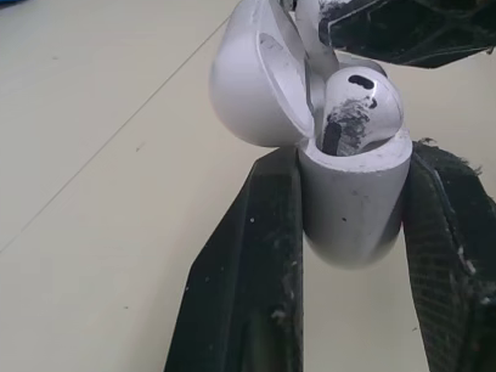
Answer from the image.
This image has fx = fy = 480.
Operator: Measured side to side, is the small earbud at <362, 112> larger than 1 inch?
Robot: no
